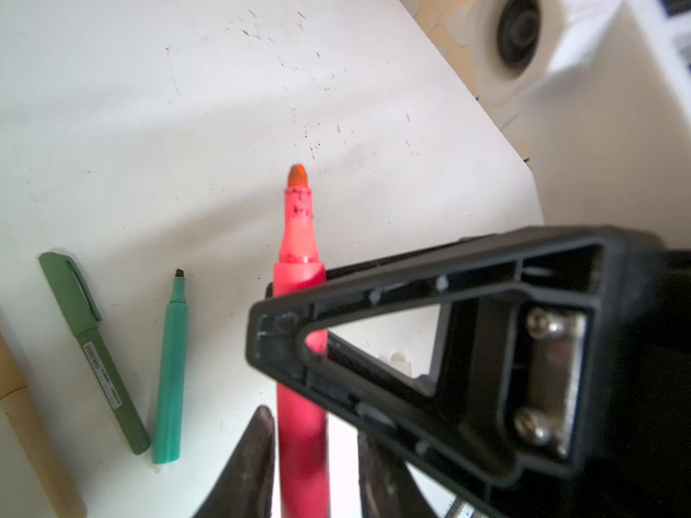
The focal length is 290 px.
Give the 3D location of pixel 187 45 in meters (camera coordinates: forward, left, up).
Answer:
(0.288, 0.168, 0.210)

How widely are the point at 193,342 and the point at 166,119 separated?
7.54 inches

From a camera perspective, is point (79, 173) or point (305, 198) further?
point (79, 173)

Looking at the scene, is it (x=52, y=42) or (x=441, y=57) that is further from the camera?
(x=441, y=57)

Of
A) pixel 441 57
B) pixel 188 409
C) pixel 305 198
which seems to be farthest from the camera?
pixel 441 57

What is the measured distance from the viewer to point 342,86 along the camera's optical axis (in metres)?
0.367

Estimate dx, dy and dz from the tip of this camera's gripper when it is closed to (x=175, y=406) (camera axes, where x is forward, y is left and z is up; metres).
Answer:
(0.080, 0.100, -0.039)

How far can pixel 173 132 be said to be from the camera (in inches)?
9.75

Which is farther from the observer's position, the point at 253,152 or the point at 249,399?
the point at 253,152

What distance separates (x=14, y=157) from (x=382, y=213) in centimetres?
31.1

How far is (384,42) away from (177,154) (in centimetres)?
35.8

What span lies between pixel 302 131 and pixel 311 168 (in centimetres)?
4.5

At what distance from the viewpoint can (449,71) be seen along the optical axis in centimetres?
48.9

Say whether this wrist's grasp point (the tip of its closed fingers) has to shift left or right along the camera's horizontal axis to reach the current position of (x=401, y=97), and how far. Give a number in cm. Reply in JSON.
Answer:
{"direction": "right", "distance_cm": 8.4}

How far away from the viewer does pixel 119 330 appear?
18.2cm

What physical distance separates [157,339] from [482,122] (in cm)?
51.0

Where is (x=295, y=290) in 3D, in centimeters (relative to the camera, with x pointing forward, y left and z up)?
(8.1, 1.5, -0.8)

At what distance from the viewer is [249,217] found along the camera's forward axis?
0.825 feet

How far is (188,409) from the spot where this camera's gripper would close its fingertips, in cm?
14.0

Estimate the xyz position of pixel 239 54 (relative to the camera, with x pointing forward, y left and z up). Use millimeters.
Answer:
(313, 120, 215)

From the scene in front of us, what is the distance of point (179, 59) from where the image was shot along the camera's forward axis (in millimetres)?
277

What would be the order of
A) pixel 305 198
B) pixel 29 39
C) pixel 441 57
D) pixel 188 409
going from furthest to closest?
pixel 441 57, pixel 29 39, pixel 188 409, pixel 305 198

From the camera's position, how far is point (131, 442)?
6.42 inches

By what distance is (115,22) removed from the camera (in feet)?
0.857

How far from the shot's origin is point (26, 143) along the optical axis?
0.194 meters

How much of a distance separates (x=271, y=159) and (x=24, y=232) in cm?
19.5

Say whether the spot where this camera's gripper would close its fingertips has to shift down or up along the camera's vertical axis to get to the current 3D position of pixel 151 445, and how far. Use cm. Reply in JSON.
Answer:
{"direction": "down", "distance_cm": 6.0}
